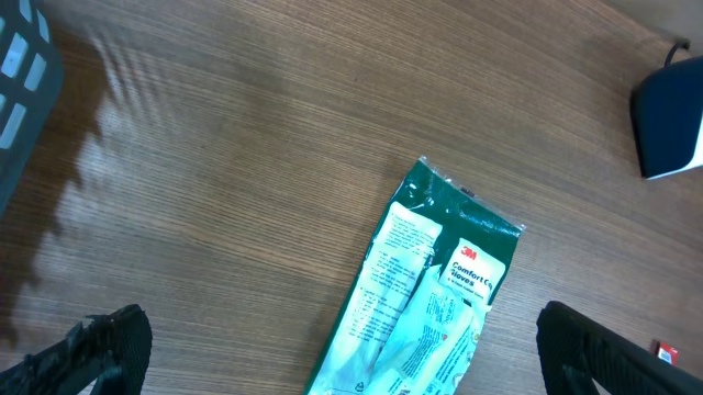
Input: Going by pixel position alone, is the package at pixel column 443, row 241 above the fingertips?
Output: Yes.
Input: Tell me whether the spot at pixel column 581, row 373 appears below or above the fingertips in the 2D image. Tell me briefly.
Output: In the 2D image, the spot at pixel column 581, row 373 is below the fingertips.
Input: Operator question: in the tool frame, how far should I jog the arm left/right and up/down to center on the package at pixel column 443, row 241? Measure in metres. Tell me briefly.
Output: Move the gripper 0.080 m right and 0.100 m down.
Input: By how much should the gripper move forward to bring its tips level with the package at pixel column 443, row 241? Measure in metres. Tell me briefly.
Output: 0.194 m ahead.
